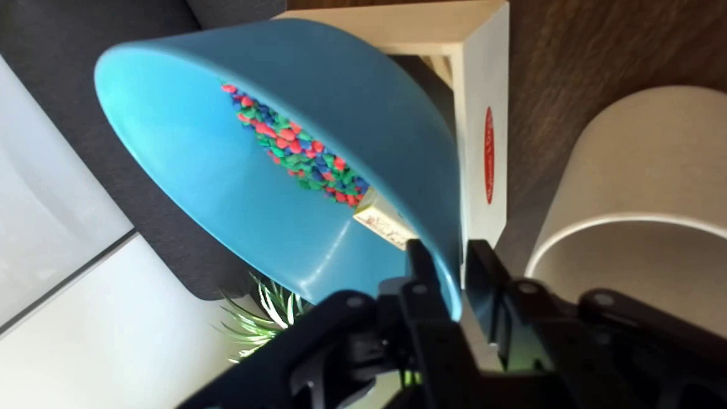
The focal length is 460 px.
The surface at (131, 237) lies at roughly 50.5 in from the camera.
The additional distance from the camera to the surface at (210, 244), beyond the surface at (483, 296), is 43.4 in.
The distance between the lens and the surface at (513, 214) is 11.2 in.
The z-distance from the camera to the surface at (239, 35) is 6.2 in.
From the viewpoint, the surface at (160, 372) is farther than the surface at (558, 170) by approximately 44.4 in.
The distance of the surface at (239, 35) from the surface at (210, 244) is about 46.0 in.
